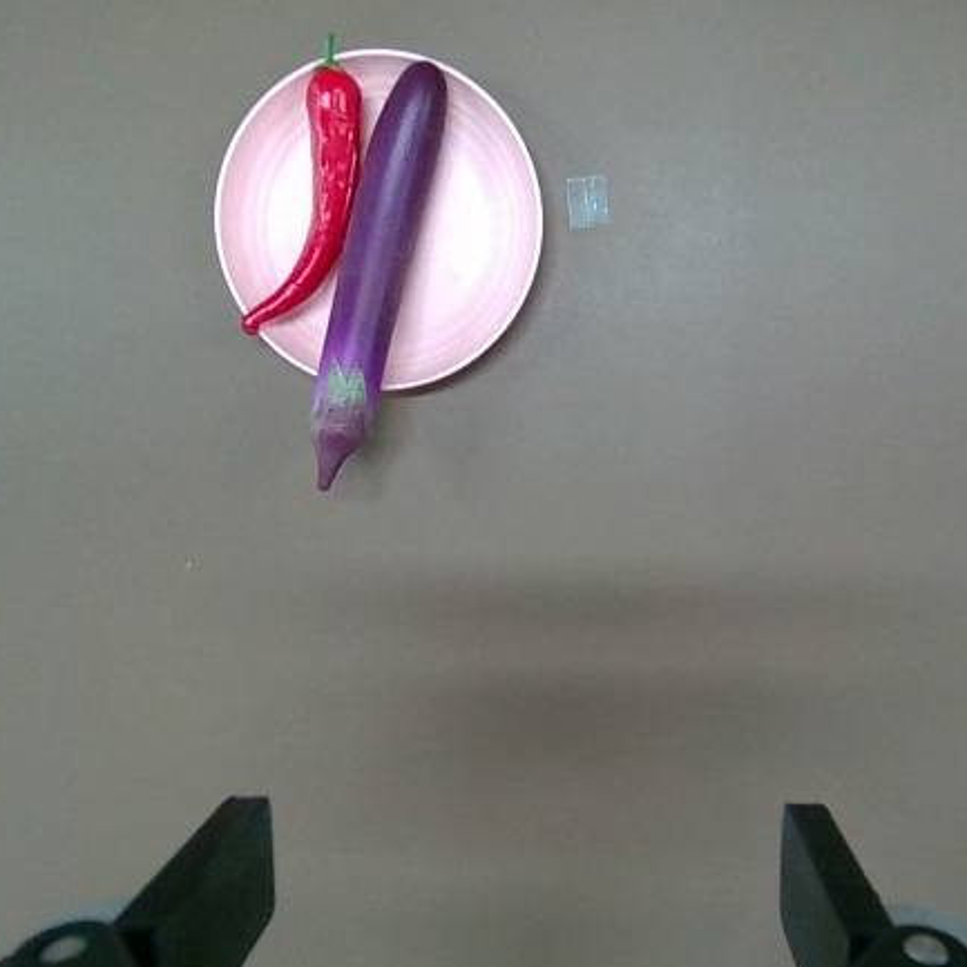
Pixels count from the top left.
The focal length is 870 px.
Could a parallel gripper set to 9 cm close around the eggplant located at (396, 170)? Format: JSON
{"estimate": true}
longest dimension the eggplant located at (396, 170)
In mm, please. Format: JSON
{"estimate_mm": 252}
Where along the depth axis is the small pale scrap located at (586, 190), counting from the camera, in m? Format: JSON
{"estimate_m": 0.532}
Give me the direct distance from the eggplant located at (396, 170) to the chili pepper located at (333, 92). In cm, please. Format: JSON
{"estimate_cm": 6.1}
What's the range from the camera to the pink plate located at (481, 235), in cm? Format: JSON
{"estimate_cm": 53.1}
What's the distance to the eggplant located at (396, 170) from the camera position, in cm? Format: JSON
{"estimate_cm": 49.5}
